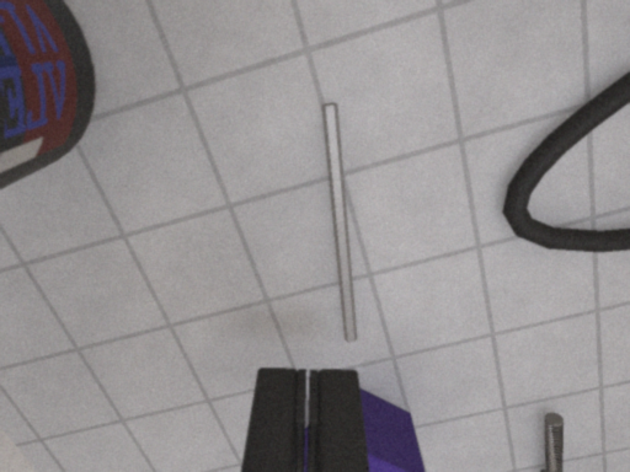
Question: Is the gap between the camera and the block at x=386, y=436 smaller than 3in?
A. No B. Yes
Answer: A.

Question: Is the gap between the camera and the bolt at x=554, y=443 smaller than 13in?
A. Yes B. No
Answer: A.

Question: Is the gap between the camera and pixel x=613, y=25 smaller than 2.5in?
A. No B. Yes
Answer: A.

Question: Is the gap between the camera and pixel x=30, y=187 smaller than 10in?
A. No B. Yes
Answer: B.

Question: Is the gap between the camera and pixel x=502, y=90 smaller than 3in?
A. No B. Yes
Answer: A.

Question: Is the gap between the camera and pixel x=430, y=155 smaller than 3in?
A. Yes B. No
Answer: B.

